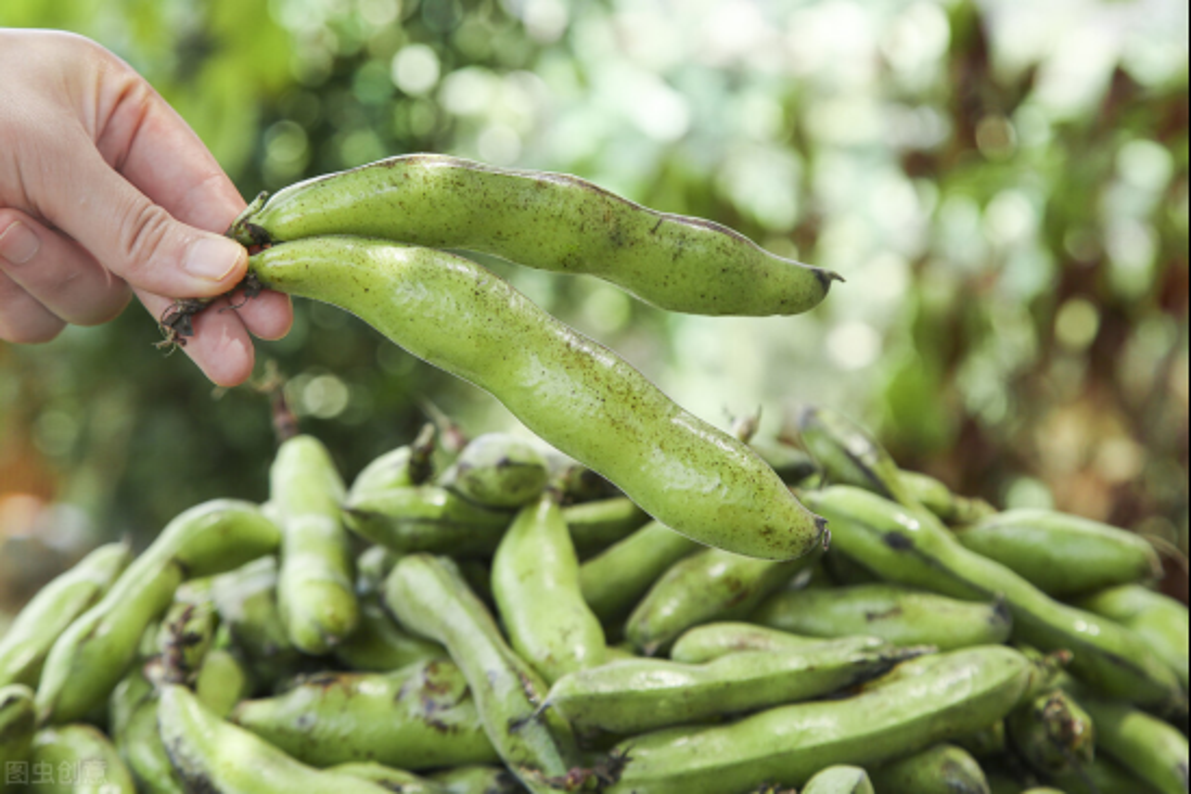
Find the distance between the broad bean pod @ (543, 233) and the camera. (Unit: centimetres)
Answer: It's roughly 31.0 cm from the lens.
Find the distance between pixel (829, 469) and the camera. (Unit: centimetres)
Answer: It's roughly 42.8 cm from the lens.
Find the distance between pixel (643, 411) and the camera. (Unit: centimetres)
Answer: It's roughly 30.3 cm from the lens.
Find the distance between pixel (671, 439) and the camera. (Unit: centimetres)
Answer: It's roughly 30.1 cm from the lens.
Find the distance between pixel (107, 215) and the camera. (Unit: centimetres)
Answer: It's roughly 32.3 cm from the lens.
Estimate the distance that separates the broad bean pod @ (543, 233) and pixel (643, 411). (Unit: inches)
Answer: It's about 1.9 in.
